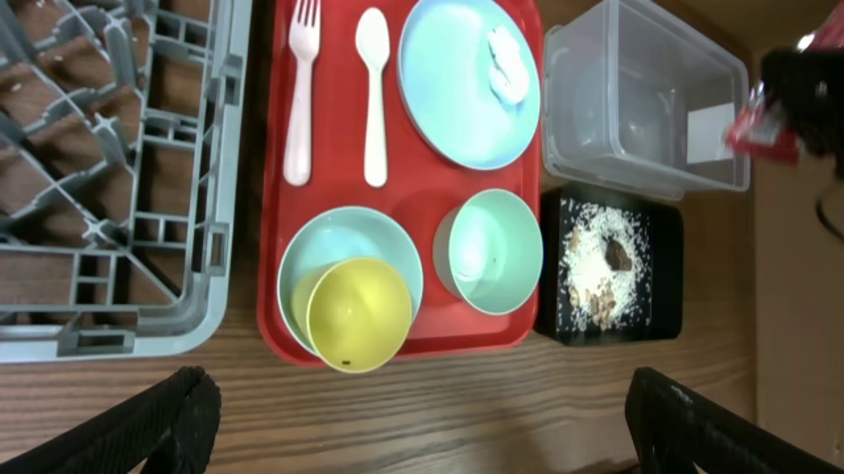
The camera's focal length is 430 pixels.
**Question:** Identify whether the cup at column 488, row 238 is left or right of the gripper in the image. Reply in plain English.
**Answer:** To bring the tool in line with the cup at column 488, row 238, nudge it right.

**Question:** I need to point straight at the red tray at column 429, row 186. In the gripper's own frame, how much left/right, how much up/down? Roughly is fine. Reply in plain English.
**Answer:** To center the red tray at column 429, row 186 on the tool axis, the gripper moves 1 centimetre right and 7 centimetres down.

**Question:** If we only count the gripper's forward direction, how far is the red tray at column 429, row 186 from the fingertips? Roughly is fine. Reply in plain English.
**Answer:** Along the gripper's pointing direction, the red tray at column 429, row 186 lies ahead of the fingertips by 33 centimetres.

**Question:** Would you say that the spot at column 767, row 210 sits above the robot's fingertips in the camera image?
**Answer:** Yes.

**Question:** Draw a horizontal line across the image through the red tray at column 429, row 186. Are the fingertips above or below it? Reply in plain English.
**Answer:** The fingertips appear below the red tray at column 429, row 186 in the image.

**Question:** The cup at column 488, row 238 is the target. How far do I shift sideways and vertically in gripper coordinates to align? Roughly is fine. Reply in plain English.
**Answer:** To line the gripper up with the cup at column 488, row 238 in its own frame, it should move 7 centimetres right and 13 centimetres down.

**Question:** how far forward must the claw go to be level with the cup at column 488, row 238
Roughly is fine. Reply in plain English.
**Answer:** Ignoring sideways offset, the cup at column 488, row 238 is ahead of the fingertips along the tool axis by 34 centimetres.

